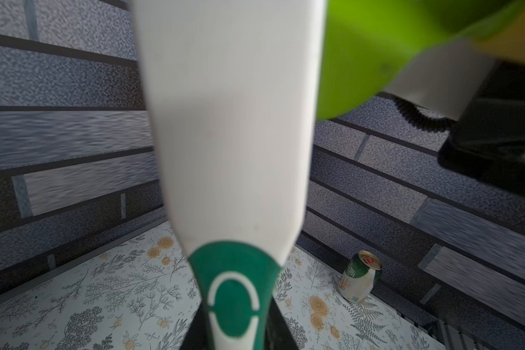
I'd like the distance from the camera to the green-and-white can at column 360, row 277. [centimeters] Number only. 49
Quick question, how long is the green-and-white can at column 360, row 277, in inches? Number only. 5
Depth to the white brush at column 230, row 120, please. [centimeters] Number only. 5
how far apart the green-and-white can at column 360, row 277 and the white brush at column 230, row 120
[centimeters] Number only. 58
